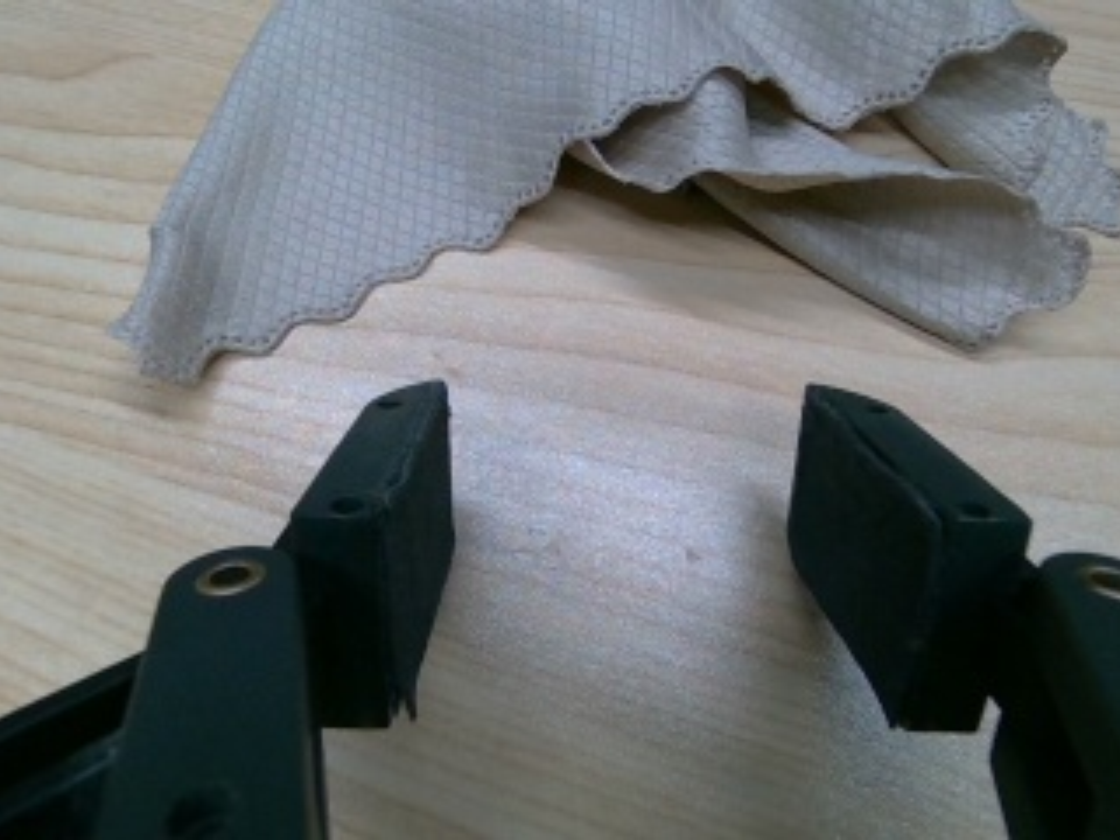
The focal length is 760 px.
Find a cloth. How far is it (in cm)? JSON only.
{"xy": [628, 120], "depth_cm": 13.5}
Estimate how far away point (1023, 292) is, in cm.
12.6
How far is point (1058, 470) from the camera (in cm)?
11.2
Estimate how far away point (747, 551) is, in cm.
10.6
